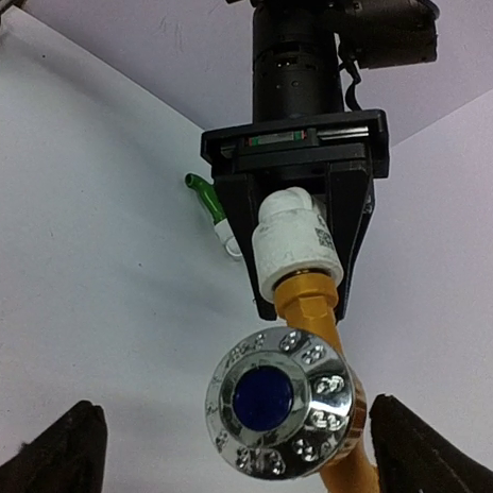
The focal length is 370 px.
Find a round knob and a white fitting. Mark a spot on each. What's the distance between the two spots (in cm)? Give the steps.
Round knob: pixel (284, 397), depth ≈ 8.3 cm
White fitting: pixel (291, 237), depth ≈ 14.7 cm
Offset across the image ≈ 4.1 cm
Depth offset = 14.7 − 8.3 = 6.4 cm
Distance = √(offset across the image² + depth offset²) = √(4.1² + 6.4²) = 7.6 cm
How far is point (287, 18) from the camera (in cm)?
19.4
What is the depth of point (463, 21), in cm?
49.5
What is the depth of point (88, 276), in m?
0.376
